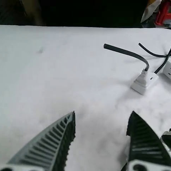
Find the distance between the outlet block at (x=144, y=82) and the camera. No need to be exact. 28 centimeters
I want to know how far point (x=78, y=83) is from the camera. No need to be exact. 29 centimeters
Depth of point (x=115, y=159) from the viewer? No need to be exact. 22 centimeters
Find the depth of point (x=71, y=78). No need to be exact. 29 centimeters
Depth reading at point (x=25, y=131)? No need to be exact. 24 centimeters
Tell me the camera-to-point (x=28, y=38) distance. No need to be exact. 36 centimeters
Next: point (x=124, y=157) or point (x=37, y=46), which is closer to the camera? point (x=124, y=157)
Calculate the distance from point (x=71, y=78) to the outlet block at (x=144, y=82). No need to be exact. 13 centimeters
